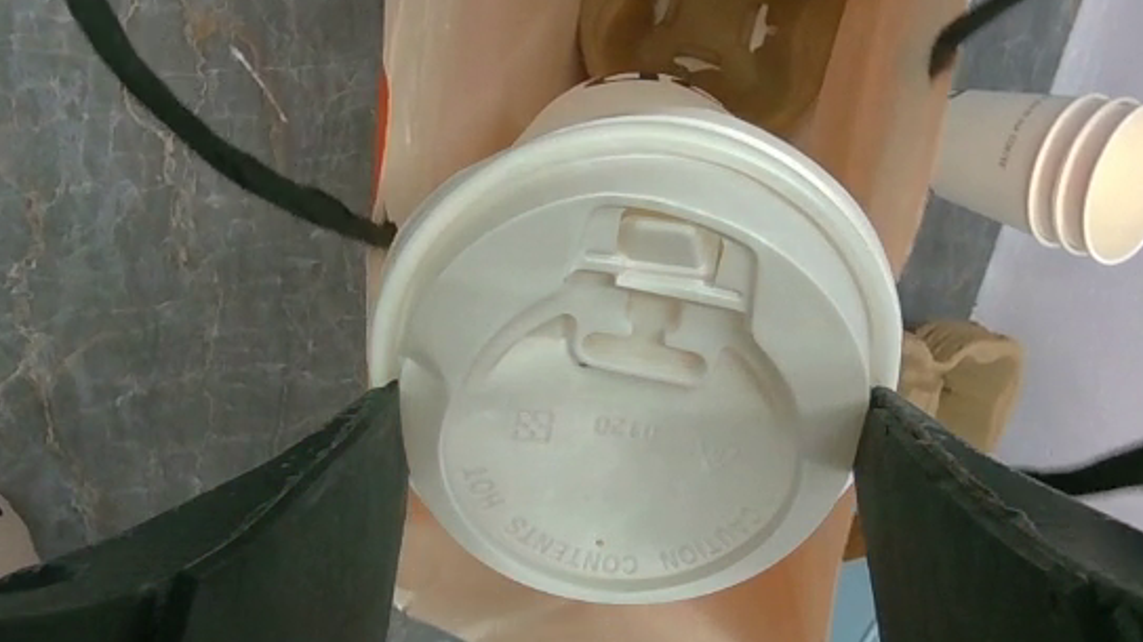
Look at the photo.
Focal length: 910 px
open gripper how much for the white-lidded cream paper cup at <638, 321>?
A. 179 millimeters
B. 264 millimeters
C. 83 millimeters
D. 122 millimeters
C
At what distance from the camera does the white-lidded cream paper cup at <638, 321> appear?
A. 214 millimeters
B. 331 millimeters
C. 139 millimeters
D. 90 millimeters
C
